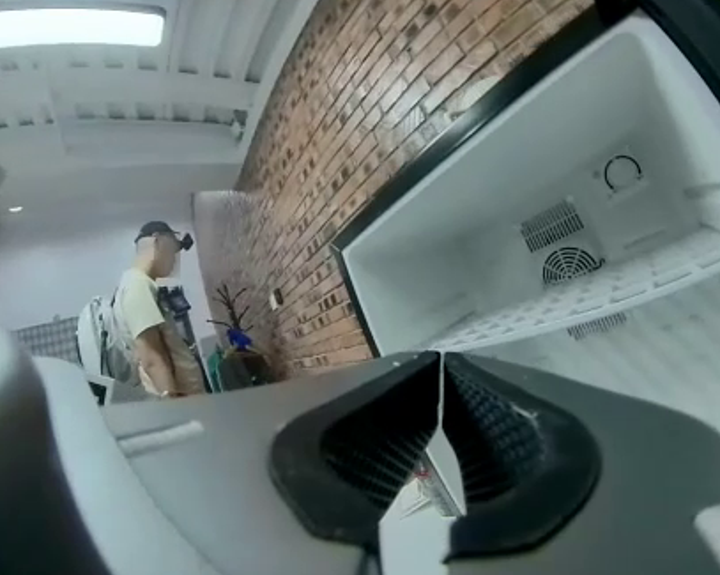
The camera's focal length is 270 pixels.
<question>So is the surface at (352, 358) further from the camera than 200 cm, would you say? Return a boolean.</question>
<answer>false</answer>
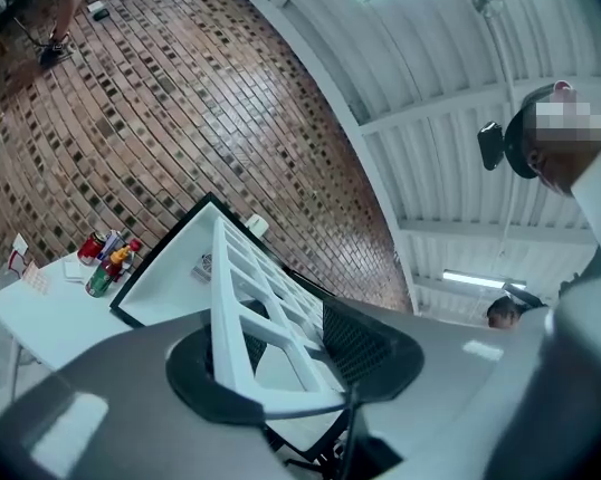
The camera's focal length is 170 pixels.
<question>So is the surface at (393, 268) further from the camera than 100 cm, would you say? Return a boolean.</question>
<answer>true</answer>
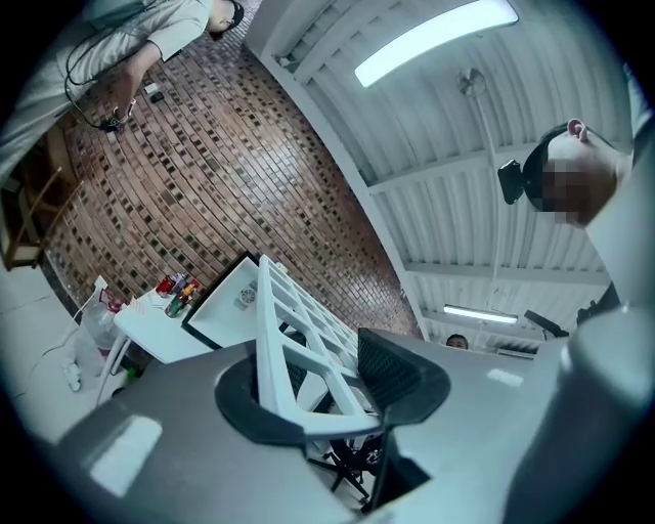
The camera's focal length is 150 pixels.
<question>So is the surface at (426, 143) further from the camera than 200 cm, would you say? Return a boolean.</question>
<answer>false</answer>
